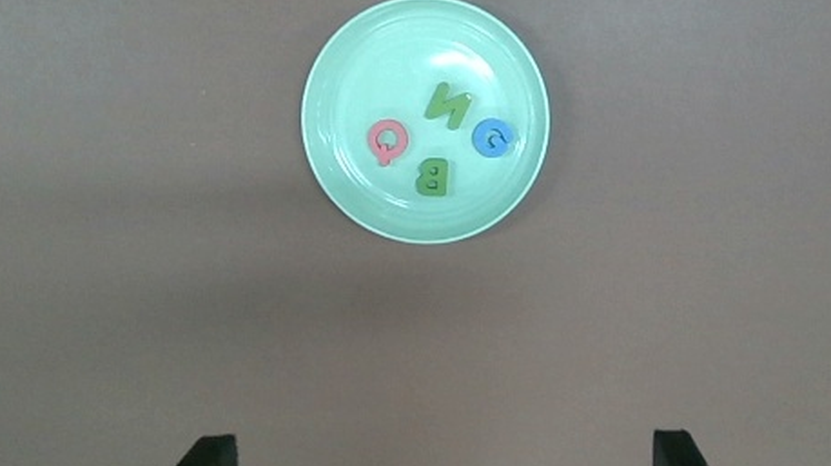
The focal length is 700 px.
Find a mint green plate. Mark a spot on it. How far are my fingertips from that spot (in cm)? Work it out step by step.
Where the fingertips would meet: pixel (445, 445), depth ≈ 16.4 cm
Mint green plate: pixel (425, 100), depth ≈ 58.1 cm
Forward = object depth - fingertip depth = 58.1 - 16.4 = 41.7 cm
Right of the fingertips ≈ -4.4 cm
Down from the fingertips ≈ -13.3 cm
Straight-line distance = √(forward² + right² + down²) = √(41.7² + (-4.4)² + (-13.3)²) = 44.0 cm
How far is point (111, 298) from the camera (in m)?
0.610
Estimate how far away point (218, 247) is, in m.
0.603
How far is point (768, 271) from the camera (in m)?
0.605
